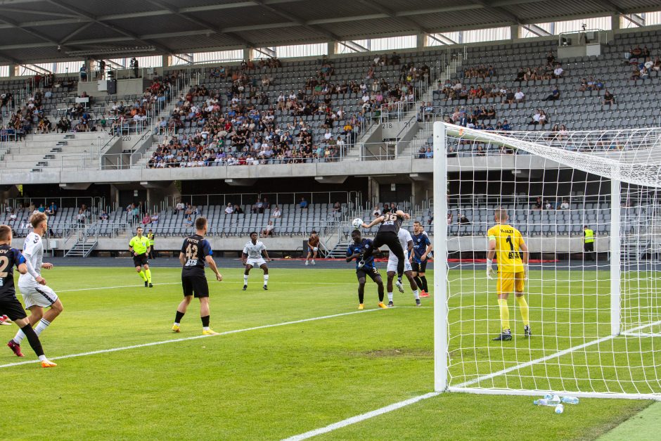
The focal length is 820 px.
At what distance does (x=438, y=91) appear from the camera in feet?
158

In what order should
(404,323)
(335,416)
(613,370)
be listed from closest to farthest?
(335,416)
(613,370)
(404,323)

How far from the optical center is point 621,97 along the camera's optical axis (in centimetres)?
4228

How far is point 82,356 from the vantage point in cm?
1150

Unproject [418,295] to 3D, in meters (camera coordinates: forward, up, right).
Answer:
(19.28, -1.77, 2.08)

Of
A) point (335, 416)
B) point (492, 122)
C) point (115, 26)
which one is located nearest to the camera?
point (335, 416)

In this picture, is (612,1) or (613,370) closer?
(613,370)

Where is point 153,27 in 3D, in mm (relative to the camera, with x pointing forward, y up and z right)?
(54594, 12909, -11806)

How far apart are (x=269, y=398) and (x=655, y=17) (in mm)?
45615

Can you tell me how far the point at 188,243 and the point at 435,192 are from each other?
613 cm

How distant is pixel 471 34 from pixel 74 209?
2842cm

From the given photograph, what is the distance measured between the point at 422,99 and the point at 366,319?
34235 mm

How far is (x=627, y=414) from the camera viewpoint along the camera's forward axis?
7430 mm

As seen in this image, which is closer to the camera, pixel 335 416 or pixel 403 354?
pixel 335 416

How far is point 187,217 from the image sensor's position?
5025cm

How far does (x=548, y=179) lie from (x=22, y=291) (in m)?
35.6

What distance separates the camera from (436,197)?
348 inches

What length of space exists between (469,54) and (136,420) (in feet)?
149

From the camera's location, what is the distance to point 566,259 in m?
39.4

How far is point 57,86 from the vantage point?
6153 cm

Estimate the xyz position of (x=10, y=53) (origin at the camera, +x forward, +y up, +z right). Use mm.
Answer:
(62406, 12771, -24442)

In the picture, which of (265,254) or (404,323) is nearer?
(404,323)

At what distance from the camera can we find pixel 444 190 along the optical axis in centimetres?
879
